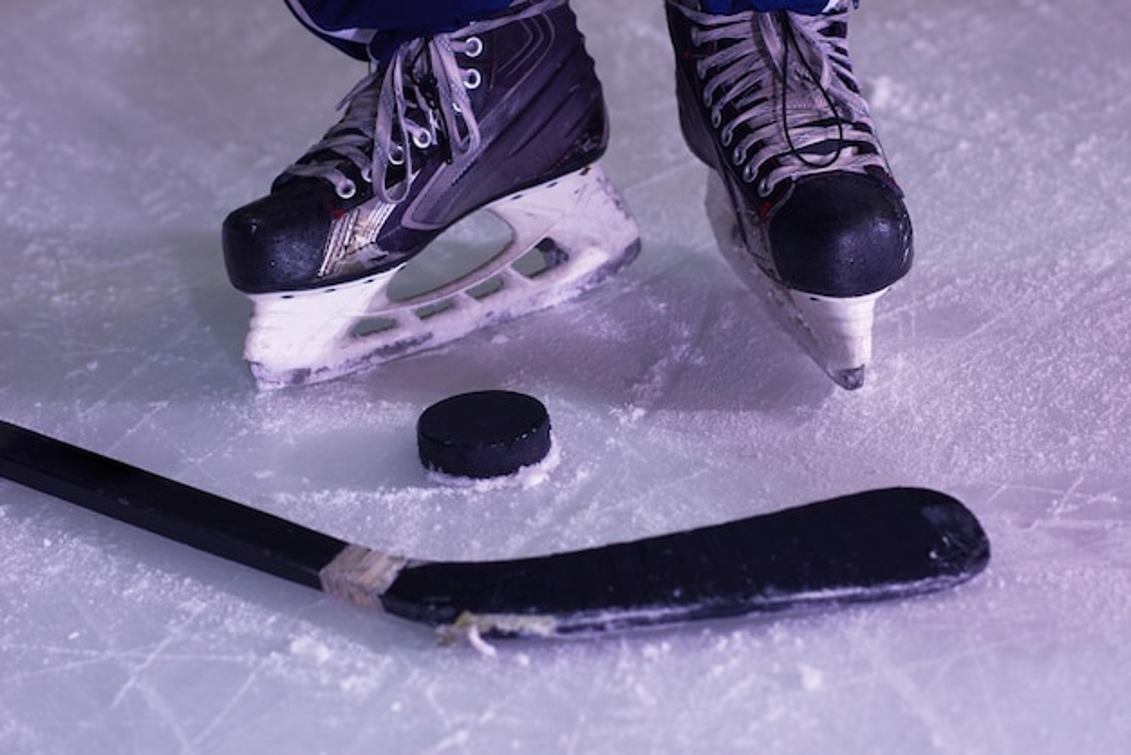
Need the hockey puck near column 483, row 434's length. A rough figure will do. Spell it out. seven centimetres
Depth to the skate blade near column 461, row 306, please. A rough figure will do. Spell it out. one hundred fifty-two centimetres
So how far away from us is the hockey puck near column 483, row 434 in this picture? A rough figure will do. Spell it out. one hundred thirty-five centimetres
